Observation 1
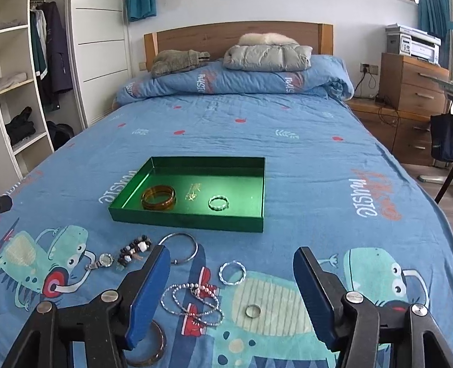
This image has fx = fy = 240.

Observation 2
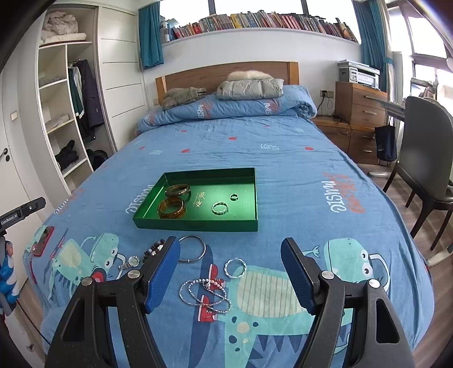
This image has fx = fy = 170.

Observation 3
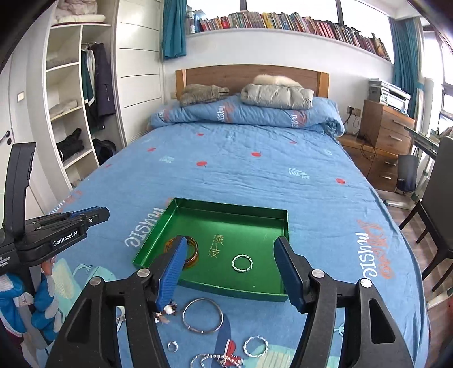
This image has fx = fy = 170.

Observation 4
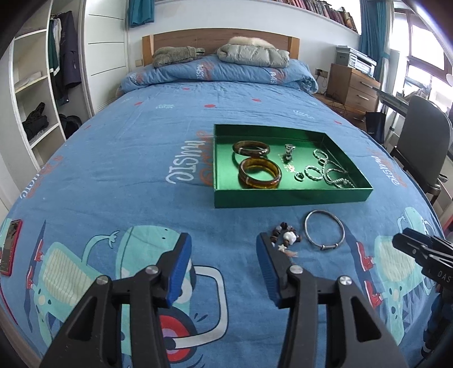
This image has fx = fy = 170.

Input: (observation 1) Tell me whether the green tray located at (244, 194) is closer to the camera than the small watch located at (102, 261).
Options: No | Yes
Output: No
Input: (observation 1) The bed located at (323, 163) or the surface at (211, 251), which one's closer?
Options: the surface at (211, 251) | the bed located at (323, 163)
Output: the surface at (211, 251)
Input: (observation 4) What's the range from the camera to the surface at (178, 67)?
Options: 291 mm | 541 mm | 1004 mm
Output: 1004 mm
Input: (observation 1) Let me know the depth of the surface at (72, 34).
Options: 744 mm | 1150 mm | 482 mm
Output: 1150 mm
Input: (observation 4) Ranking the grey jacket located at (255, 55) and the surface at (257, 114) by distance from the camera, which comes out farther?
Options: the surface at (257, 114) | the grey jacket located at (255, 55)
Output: the grey jacket located at (255, 55)
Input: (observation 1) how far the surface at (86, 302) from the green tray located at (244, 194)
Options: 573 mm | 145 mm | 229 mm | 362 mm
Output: 362 mm
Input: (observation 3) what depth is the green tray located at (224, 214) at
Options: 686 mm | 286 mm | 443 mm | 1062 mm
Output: 443 mm
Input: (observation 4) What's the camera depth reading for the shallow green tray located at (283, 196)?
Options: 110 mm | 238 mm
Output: 238 mm
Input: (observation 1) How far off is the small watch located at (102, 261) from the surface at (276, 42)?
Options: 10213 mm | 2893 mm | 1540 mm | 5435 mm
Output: 1540 mm
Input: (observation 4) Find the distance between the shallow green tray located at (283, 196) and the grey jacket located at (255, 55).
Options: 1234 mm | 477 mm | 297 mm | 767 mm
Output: 1234 mm
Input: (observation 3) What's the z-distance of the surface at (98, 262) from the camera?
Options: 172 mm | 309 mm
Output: 309 mm
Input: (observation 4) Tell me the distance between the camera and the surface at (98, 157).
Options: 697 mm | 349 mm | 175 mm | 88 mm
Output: 349 mm
